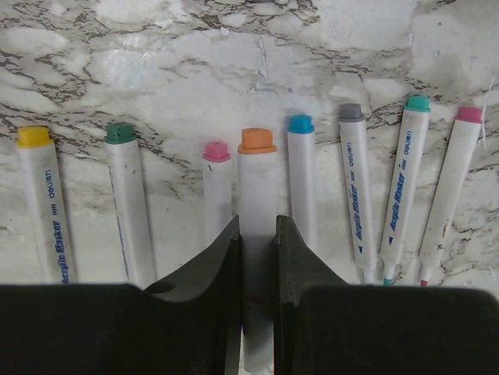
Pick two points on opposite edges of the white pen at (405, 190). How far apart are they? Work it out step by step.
Physical size ≈ 1.2 cm
Opposite edges: (390, 188), (414, 192)
Size in pixels = √((414 − 390)² + (192 − 188)²) = 24 px
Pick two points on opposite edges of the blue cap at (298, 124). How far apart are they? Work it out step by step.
Physical size ≈ 1.1 cm
Opposite edges: (289, 124), (312, 124)
Size in pixels = 312 − 289 = 23 px
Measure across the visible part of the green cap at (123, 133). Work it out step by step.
Physical size ≈ 1.0 cm
Opposite edges: (107, 133), (133, 133)
Size in pixels = 133 − 107 = 26 px
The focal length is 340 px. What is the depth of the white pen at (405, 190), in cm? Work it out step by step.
Distance from the camera = focal length × physical size ÷ size in pixels = 340 × 1.2 ÷ 24 = 17.0 cm
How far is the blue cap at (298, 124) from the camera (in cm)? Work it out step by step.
Distance from the camera = focal length × physical size ÷ size in pixels = 340 × 1.1 ÷ 23 = 16.3 cm
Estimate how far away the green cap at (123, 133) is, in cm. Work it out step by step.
Distance from the camera = focal length × physical size ÷ size in pixels = 340 × 1.0 ÷ 26 = 13.1 cm
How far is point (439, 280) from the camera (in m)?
0.222
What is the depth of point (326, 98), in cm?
16.3
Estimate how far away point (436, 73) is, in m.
0.173
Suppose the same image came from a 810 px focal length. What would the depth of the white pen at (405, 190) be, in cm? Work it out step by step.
Distance from the camera = focal length × physical size ÷ size in pixels = 810 × 1.2 ÷ 24 = 40.5 cm
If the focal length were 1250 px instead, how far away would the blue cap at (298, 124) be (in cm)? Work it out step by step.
Distance from the camera = focal length × physical size ÷ size in pixels = 1250 × 1.1 ÷ 23 = 59.8 cm
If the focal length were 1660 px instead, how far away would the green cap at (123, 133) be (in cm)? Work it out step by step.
Distance from the camera = focal length × physical size ÷ size in pixels = 1660 × 1.0 ÷ 26 = 63.8 cm
